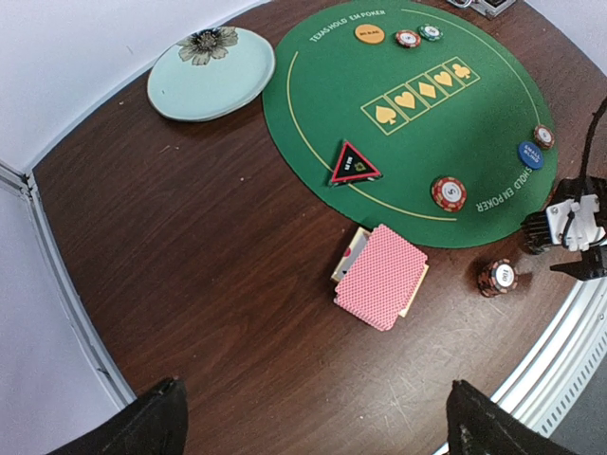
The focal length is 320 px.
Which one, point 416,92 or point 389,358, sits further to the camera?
point 416,92

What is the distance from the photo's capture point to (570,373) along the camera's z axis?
0.318 meters

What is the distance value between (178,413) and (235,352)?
0.260 m

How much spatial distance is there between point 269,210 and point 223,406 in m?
0.236

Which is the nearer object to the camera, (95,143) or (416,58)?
(95,143)

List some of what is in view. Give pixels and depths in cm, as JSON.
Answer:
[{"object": "red-black triangle marker", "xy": [353, 164], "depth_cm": 37.9}, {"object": "pink-backed cards", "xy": [382, 276], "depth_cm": 32.2}]

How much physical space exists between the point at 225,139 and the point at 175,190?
0.093 m

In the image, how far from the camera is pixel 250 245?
1.202 feet

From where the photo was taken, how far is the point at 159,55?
1.502 ft

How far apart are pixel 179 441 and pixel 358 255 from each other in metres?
0.278

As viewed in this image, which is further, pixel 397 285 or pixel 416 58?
pixel 416 58

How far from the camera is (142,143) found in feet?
1.324

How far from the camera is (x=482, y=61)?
44.9cm

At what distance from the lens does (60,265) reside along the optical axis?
363 millimetres

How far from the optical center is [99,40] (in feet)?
1.178

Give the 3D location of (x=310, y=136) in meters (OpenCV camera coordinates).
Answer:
(-0.001, -0.130, 0.401)

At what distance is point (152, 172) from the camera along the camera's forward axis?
391 mm

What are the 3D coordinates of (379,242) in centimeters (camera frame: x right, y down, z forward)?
(7.2, 0.5, 33.0)
